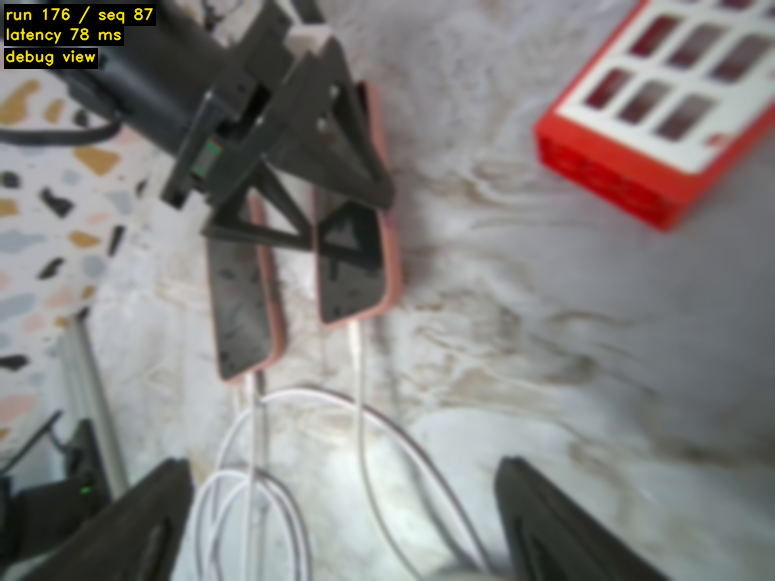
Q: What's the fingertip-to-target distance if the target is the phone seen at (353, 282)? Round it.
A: The gap is 12 cm.
